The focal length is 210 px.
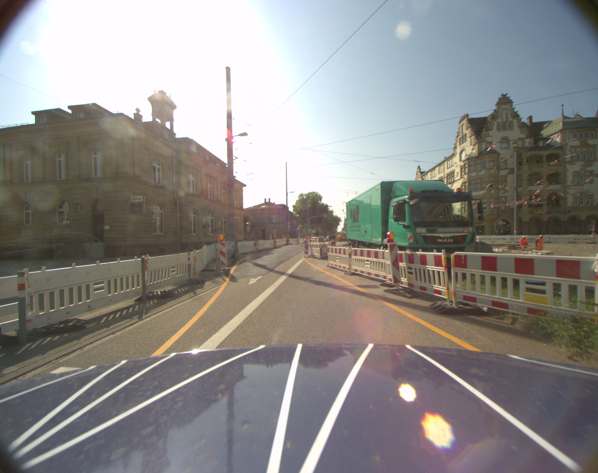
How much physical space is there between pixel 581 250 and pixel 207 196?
40.4m

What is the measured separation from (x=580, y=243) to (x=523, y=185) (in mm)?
12140

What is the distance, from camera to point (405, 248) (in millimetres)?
6631

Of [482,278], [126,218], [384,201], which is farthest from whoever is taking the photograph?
[126,218]

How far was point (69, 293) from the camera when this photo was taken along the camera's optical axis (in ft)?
12.9

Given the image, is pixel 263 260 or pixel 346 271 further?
pixel 263 260

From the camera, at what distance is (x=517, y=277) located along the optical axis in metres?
3.19

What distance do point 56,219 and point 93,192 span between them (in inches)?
184

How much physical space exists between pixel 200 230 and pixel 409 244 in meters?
22.2

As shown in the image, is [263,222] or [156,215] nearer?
[156,215]

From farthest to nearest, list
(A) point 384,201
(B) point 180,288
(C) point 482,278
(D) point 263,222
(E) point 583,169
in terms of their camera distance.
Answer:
(D) point 263,222 > (E) point 583,169 > (A) point 384,201 > (B) point 180,288 > (C) point 482,278

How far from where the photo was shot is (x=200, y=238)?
76.3 ft

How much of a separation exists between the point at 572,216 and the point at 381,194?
5073 centimetres

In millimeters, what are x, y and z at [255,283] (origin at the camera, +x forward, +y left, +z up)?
(7753, 1637, -1658)

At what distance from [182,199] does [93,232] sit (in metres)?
7.06

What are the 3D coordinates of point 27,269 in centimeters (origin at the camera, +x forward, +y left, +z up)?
(1095, 1422, -162)

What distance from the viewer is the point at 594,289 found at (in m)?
2.62

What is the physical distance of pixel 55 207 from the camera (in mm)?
16782

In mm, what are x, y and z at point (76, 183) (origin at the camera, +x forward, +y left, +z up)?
(16010, 17085, 4198)

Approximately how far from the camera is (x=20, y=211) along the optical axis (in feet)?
56.3

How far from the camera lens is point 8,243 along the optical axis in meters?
17.3

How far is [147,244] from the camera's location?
17.3m

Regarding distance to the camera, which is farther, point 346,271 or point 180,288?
point 346,271
